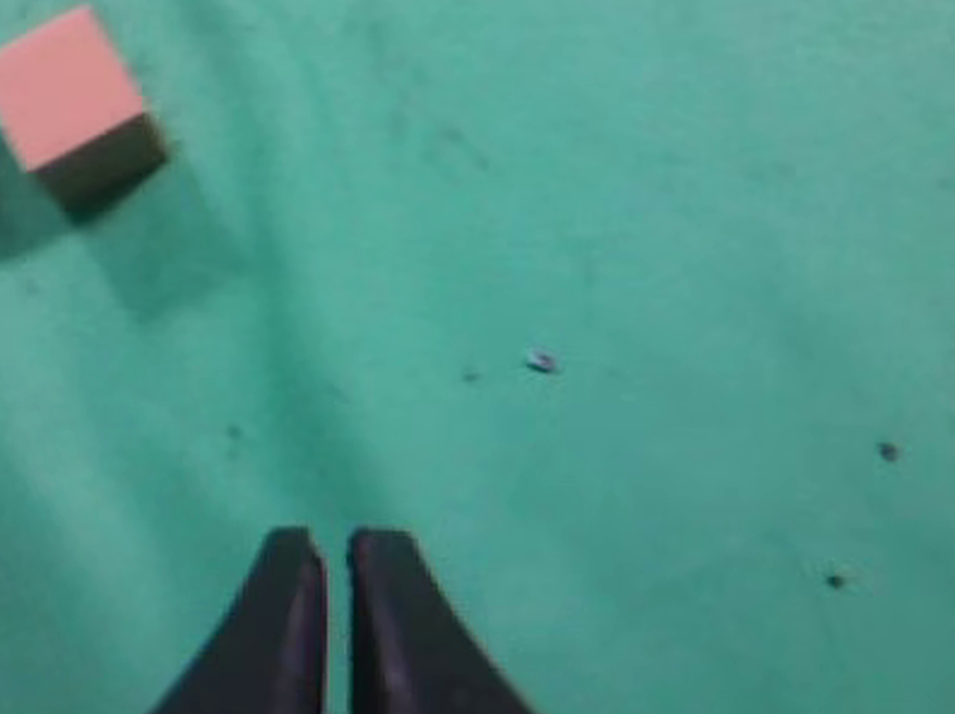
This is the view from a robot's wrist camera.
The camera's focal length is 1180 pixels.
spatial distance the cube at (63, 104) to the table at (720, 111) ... 16 centimetres
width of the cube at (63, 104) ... 3 centimetres
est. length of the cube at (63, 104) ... 5 centimetres
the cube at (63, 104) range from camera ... 27 centimetres
